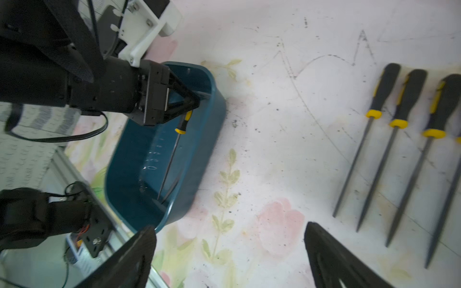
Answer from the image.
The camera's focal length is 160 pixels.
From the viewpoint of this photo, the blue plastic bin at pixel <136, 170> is thirty-two centimetres away.
